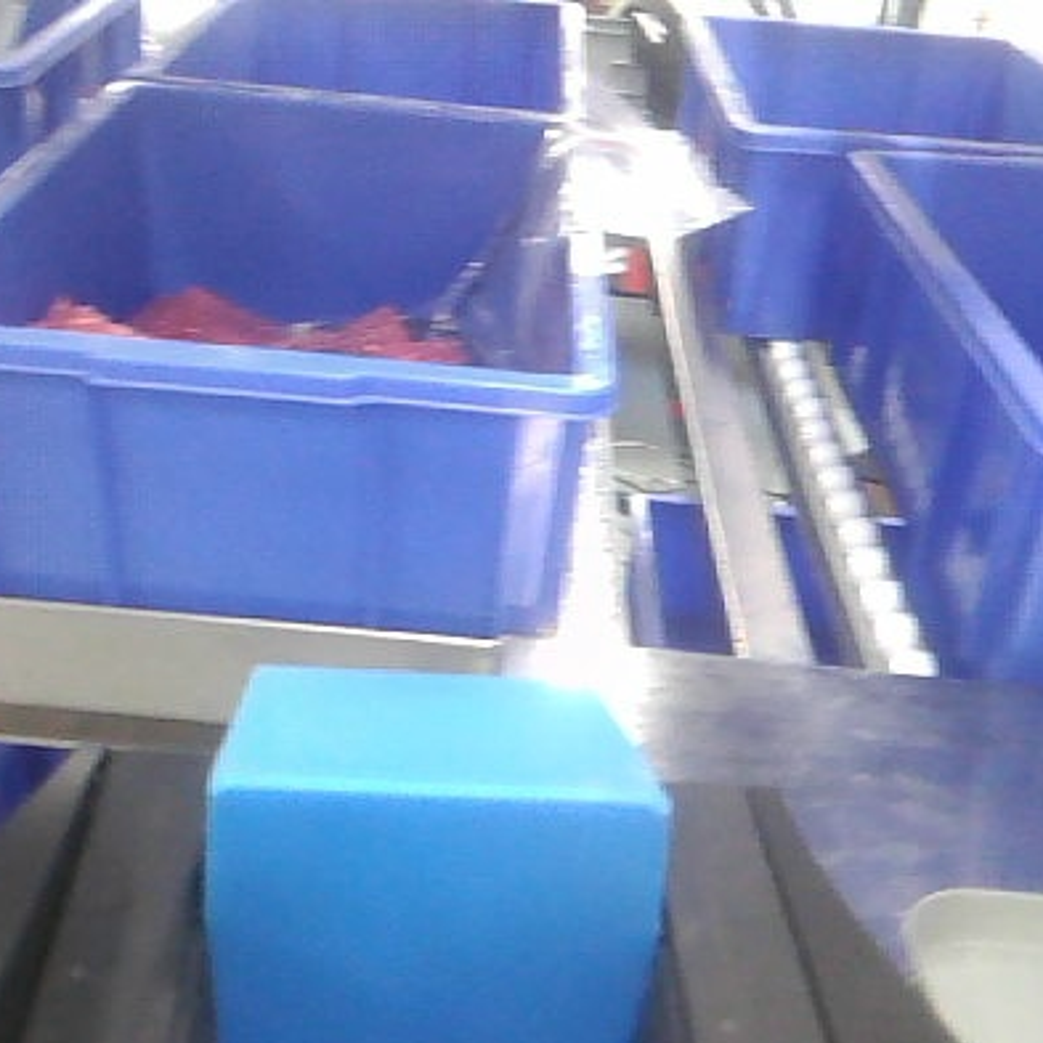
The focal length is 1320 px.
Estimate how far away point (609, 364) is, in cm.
62.4
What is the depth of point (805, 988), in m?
0.091
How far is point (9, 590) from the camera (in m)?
0.685
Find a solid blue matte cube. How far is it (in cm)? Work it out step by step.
Location: (439, 847)
Edge pixels: (209, 930), (654, 950)
Apparent size = sqrt((654 - 209)^2 + (950 - 930)^2) = 445 px
Real size: about 3.4 cm
Distance from the camera = focal length * real size / apparent size = 1320 * 3.4 / 445 = 10.1 cm
